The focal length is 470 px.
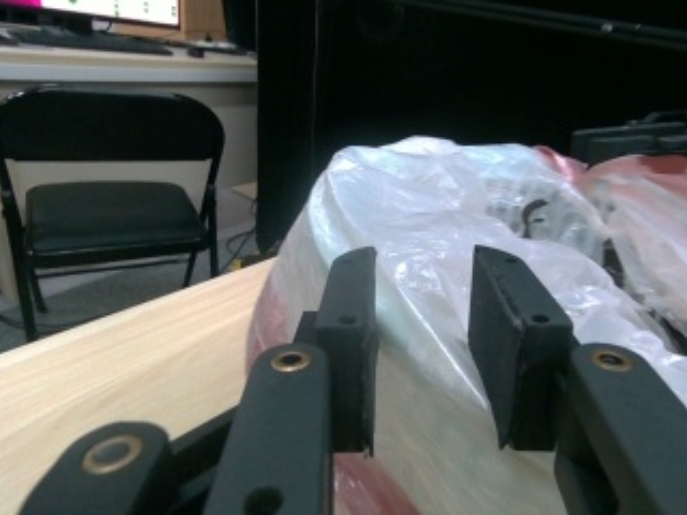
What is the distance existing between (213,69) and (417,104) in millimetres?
728

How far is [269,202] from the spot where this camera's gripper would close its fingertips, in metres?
1.58

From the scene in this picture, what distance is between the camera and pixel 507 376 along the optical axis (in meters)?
0.08

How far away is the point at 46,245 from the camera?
1067 millimetres

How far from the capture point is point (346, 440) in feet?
0.27

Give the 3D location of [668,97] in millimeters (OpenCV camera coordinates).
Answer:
(777, -383, 1045)

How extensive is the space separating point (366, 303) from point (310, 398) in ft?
0.09

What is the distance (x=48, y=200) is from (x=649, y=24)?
1.54m

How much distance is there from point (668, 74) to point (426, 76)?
66.9cm

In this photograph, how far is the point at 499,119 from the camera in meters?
1.33

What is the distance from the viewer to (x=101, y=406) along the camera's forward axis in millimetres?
395

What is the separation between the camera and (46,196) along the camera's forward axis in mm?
1255

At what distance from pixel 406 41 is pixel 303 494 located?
5.243ft

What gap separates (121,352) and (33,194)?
40.58 inches

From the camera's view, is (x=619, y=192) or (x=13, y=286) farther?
(x=13, y=286)

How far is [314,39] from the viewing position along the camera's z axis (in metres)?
1.48

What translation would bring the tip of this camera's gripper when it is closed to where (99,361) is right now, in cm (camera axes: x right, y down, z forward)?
(-24.1, 8.9, 32.9)

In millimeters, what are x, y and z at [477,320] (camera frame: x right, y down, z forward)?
(32, 15, 109)

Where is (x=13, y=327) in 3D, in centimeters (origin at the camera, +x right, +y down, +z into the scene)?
(-93.9, 20.0, 139.6)

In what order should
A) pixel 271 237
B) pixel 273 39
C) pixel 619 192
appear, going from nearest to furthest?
pixel 619 192 → pixel 273 39 → pixel 271 237

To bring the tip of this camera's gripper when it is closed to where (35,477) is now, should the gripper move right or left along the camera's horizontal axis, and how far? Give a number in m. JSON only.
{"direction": "left", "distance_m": 0.230}

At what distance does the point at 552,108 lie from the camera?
1221 mm

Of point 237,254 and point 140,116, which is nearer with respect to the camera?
point 140,116

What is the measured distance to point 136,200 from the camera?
4.283ft

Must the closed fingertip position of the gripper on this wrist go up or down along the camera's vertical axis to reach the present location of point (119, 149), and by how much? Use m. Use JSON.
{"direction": "up", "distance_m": 0.239}

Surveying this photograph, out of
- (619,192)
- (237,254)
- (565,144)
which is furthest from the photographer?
(237,254)
